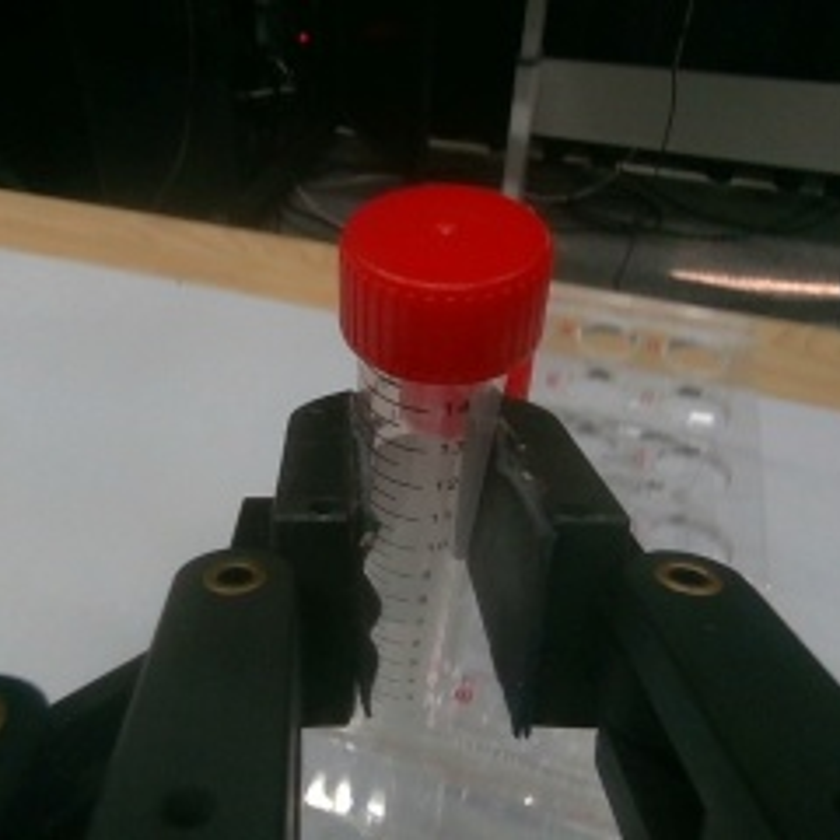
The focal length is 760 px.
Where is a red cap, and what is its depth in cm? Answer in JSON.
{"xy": [449, 246], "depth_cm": 6.2}
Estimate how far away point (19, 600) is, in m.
0.236
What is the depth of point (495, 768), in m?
0.114
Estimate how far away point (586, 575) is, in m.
0.071
